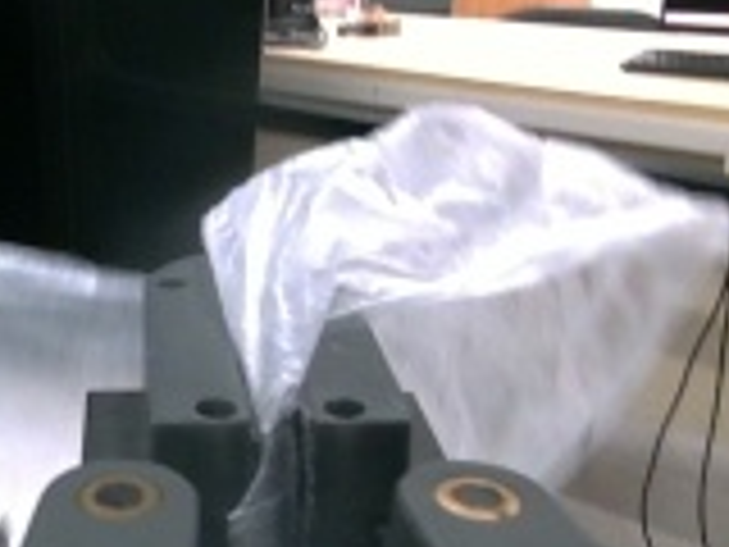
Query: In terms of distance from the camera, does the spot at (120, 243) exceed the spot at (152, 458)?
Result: yes
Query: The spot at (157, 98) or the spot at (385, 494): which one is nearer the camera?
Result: spot at (385, 494)
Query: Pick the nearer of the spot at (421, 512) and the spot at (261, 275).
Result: spot at (421, 512)
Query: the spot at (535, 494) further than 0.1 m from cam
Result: no
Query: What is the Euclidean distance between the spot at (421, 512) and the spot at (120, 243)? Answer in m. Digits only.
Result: 1.599
